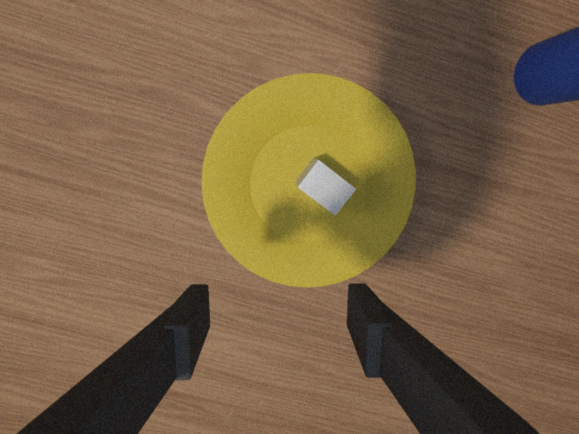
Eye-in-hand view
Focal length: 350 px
What's the depth of the block at [325, 186] in this frame?
[1] 46.8 cm
[2] 24.9 cm
Answer: [2]
I need to know if the cylinder at [549, 70] is closer than 47 cm to the camera.
[1] No
[2] Yes
Answer: [2]
From where this photo was taken, how far away is the plate at [271, 167]?
[1] 60.9 cm
[2] 28.3 cm
Answer: [2]
How far apart, point to point, are the plate at [271, 167] and the cylinder at [549, 70]?
[1] 38.9 cm
[2] 73.6 cm
[3] 20.6 cm
[4] 139.1 cm
Answer: [3]
